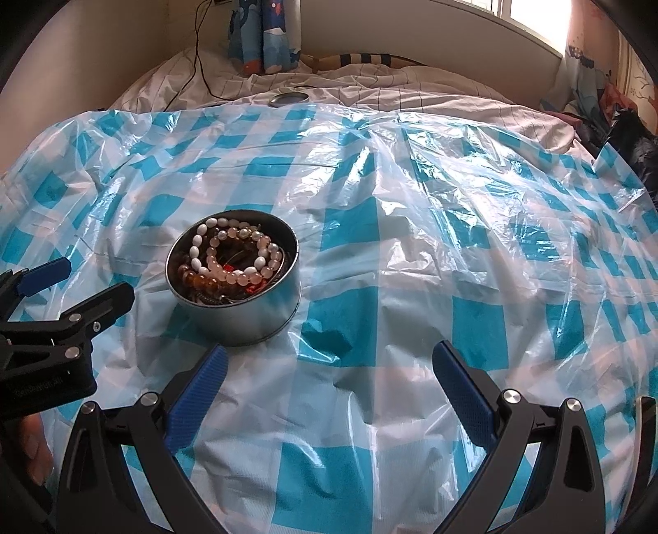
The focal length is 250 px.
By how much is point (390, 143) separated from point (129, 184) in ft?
1.281

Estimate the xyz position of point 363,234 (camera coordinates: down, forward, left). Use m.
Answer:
(-0.037, 0.222, -0.029)

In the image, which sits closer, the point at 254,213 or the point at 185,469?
the point at 185,469

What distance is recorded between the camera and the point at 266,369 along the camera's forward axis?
0.501 feet

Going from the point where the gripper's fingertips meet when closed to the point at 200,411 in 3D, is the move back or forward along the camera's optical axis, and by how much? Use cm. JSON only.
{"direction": "back", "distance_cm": 5.5}

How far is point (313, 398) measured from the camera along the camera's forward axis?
0.484 ft

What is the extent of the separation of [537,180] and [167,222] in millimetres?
590

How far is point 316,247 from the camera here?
23.0 centimetres

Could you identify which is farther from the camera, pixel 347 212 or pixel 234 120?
pixel 234 120

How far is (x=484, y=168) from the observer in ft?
1.082

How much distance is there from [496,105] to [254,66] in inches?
29.33

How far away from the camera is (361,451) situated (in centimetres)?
11.6

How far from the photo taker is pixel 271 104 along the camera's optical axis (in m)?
0.519

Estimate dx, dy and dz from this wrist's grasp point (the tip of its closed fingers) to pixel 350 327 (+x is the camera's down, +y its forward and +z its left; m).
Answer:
(-0.001, 0.039, -0.012)

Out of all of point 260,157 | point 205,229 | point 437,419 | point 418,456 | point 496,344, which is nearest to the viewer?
point 418,456

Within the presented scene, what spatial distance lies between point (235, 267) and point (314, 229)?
9.0 centimetres

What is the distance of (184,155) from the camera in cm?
35.1

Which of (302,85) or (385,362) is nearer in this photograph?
(385,362)

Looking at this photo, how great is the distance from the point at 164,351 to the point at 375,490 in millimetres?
171

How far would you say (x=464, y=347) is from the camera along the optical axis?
0.160 metres

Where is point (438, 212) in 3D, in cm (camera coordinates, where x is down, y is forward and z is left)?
(-6.4, 23.6, -11.0)

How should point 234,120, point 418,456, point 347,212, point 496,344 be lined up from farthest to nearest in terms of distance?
point 234,120
point 347,212
point 496,344
point 418,456

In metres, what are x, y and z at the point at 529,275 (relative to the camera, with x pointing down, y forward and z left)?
(0.000, 0.185, -0.188)

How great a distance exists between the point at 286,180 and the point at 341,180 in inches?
2.63

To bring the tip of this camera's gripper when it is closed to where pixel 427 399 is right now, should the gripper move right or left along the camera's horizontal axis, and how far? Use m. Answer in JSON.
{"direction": "right", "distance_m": 0.060}

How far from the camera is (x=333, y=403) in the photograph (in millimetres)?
146

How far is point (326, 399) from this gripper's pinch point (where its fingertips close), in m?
0.047
